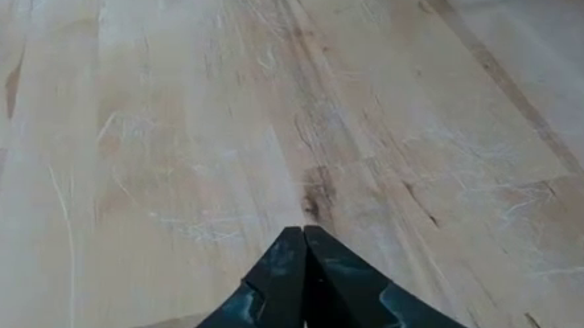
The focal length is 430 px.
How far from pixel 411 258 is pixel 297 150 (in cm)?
7.3

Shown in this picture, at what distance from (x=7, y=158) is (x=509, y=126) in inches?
9.93

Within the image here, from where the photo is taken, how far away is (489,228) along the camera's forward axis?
0.192 metres

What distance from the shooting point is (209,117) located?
8.82 inches

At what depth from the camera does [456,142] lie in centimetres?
22.3

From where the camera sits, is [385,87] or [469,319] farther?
[385,87]

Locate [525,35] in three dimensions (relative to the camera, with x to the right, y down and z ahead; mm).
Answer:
(147, -81, 285)

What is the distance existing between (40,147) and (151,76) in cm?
7.1

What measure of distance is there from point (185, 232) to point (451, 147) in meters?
0.135

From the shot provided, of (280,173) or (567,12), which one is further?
(567,12)

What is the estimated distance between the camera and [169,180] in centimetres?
19.7

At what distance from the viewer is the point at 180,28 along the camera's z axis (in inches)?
10.69

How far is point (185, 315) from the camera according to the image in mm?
158

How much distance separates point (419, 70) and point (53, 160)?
20.3cm

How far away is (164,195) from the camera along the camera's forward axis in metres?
0.192

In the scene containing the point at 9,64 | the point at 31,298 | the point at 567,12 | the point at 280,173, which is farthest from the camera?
the point at 567,12

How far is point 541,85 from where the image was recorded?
0.835 feet

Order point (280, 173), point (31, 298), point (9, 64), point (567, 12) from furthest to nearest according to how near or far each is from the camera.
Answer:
point (567, 12), point (9, 64), point (280, 173), point (31, 298)

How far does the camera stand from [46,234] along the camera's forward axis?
0.574 ft

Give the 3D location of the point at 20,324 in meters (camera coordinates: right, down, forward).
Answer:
(-0.101, 0.060, 0.152)

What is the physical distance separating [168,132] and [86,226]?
0.062 m

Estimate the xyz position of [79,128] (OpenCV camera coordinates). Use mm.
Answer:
(-108, -18, 213)
